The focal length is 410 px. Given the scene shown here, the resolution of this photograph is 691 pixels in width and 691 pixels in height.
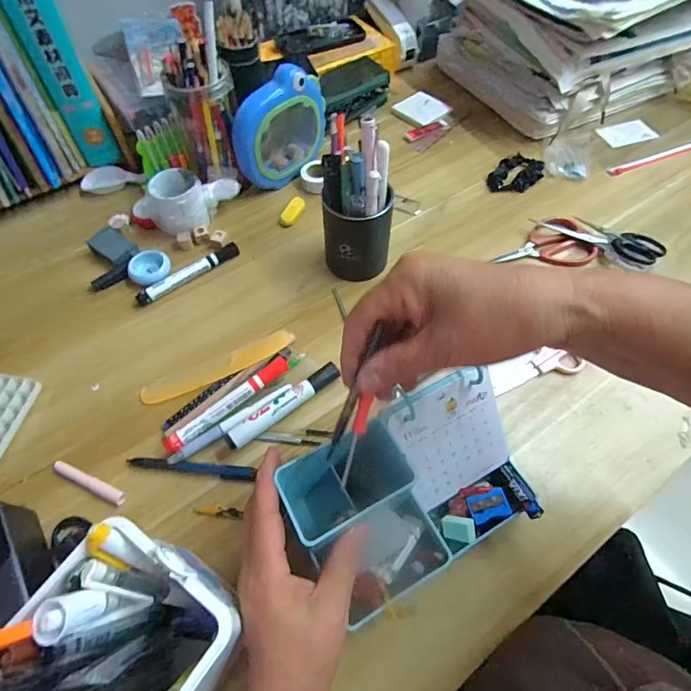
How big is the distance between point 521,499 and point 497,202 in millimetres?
423

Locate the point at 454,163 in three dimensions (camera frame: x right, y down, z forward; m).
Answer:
(0.165, -0.276, 0.618)

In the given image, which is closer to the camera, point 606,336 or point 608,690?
point 606,336

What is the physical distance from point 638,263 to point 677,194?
182 mm

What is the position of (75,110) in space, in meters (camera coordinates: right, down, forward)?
(-0.364, -0.317, 0.548)

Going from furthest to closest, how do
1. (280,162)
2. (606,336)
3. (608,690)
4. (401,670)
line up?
(280,162)
(401,670)
(608,690)
(606,336)

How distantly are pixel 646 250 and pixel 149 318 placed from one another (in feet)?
2.002

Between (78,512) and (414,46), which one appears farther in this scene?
(414,46)

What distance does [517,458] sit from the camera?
1.311ft

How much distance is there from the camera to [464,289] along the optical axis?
0.669ft

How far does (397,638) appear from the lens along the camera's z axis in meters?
0.320

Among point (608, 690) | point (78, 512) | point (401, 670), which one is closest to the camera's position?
point (608, 690)

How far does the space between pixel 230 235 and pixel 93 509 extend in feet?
1.153

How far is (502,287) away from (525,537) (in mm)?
260

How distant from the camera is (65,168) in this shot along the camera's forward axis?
582 mm

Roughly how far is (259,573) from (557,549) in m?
0.256

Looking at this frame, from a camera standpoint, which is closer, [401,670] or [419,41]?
[401,670]

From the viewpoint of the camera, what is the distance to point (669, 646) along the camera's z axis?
0.307 meters

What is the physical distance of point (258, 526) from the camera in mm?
268

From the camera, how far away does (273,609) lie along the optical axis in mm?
248

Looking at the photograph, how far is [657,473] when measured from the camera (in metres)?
0.386

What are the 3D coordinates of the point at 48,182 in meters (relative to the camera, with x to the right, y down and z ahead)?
(-0.424, -0.233, 0.582)

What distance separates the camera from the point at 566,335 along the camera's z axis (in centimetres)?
19.8
